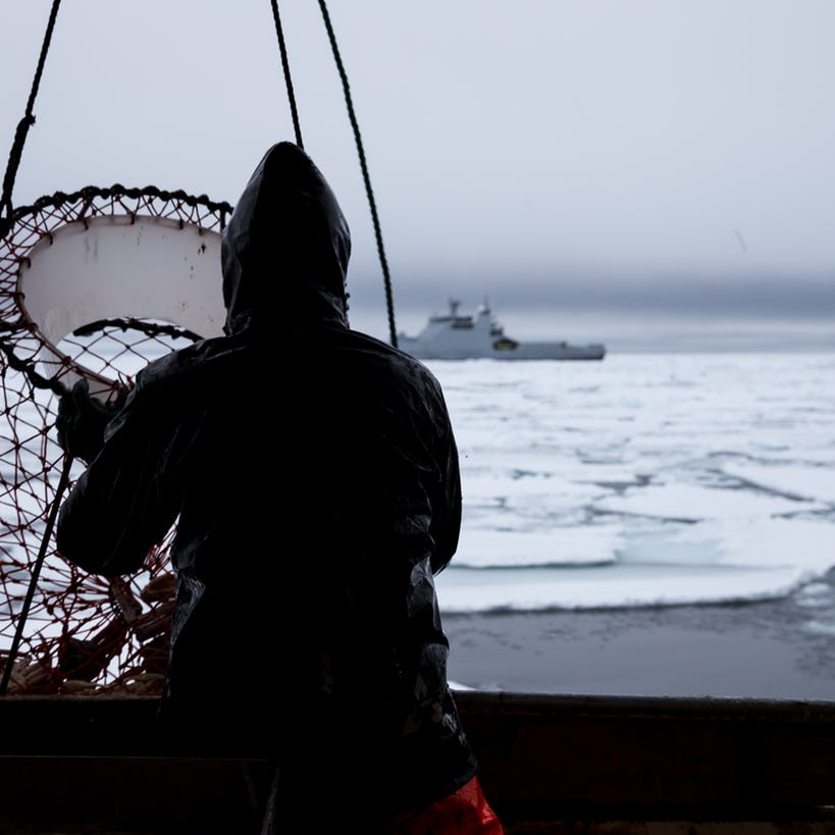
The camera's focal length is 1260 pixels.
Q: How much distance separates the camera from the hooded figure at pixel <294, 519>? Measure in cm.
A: 176.2 centimetres or so.
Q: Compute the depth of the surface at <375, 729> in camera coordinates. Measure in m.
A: Close to 1.784 metres.
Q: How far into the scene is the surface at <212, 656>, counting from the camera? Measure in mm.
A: Roughly 1785 millimetres from the viewpoint.
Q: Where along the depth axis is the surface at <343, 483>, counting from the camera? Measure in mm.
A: Around 1774 millimetres.
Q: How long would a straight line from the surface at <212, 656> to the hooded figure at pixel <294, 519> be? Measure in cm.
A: About 22.8 centimetres.
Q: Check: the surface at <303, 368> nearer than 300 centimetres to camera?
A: Yep.
